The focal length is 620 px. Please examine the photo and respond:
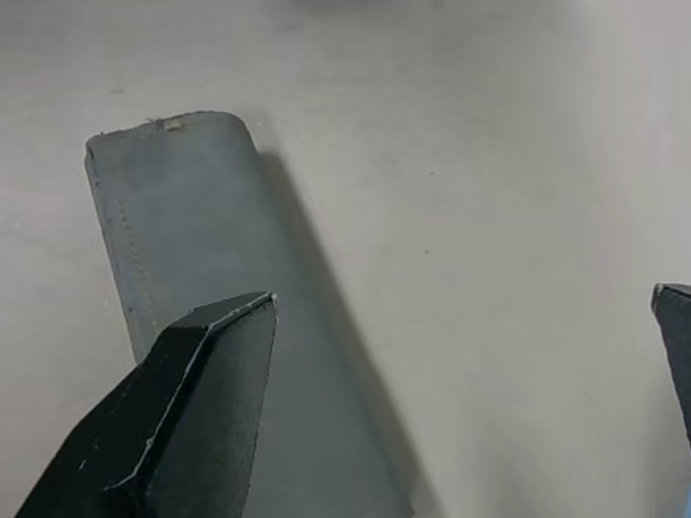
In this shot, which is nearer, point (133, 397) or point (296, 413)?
point (133, 397)

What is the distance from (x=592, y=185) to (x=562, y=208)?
2.0 cm

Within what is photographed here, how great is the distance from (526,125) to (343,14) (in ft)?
0.33

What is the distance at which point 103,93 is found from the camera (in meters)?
0.25

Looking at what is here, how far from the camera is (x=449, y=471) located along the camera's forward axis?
0.614ft

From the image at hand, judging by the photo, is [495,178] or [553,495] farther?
[495,178]

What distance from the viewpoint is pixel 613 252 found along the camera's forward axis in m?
0.23

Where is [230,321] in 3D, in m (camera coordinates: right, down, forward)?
(-0.016, 0.009, 0.087)

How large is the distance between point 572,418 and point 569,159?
11.0cm

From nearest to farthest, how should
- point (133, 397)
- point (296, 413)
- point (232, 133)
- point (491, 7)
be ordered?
1. point (133, 397)
2. point (296, 413)
3. point (232, 133)
4. point (491, 7)

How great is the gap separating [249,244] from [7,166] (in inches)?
4.11

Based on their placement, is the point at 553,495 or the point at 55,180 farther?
the point at 55,180

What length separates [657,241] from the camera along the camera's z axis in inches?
9.22

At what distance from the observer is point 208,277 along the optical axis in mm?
195

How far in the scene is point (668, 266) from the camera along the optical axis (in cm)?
22.9

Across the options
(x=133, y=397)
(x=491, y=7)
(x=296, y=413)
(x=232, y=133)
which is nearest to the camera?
(x=133, y=397)

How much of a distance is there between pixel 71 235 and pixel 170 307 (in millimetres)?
61

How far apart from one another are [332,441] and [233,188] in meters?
0.09

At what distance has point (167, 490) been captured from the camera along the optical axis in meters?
0.07

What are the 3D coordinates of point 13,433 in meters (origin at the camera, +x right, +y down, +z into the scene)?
(-0.097, 0.051, 0.190)

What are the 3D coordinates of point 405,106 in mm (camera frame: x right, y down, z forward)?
(26, -65, 260)

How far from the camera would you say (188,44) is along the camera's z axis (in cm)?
26.8

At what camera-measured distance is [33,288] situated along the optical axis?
0.21m
